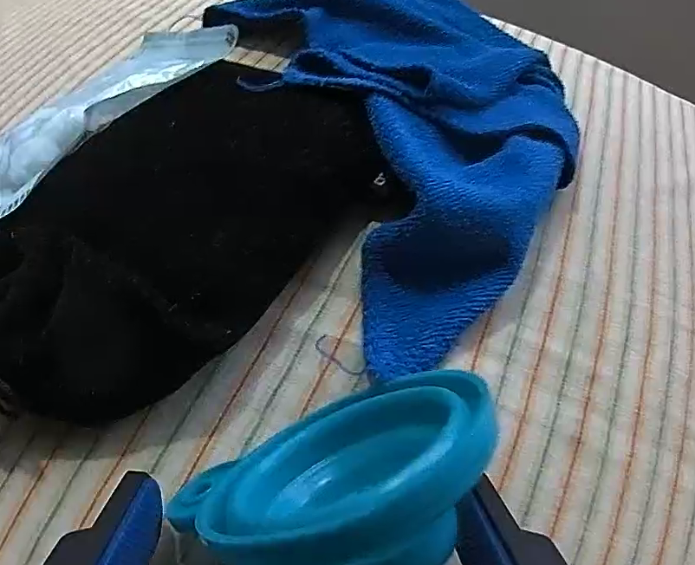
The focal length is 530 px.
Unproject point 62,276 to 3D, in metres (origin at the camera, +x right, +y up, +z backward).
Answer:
(-0.069, 0.003, -0.117)

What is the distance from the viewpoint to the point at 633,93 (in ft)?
0.81

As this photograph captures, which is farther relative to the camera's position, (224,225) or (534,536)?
(224,225)

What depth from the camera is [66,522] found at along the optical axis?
113 millimetres

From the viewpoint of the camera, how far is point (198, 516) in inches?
3.81

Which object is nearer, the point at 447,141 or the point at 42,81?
the point at 447,141

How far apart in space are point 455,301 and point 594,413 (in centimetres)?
5.3

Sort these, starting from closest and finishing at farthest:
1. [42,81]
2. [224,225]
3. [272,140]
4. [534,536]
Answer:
[534,536] < [224,225] < [272,140] < [42,81]

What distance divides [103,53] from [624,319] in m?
0.26

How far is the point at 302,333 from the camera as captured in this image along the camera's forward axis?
0.15 meters

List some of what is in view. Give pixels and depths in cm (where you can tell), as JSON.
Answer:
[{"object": "blue collapsible funnel", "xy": [346, 495]}, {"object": "black drawstring pouch", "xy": [146, 252], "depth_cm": 13.0}, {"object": "blue towel", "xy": [441, 113], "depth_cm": 18.6}]

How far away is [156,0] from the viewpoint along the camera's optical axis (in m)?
0.27

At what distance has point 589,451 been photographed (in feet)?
0.44

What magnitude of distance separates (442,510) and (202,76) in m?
0.17

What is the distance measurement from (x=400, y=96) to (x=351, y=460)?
0.411 feet

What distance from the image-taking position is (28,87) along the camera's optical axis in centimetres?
22.1

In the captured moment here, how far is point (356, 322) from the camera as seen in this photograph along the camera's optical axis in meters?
0.15

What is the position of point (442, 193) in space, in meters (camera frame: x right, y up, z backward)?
(0.026, 0.025, -0.147)
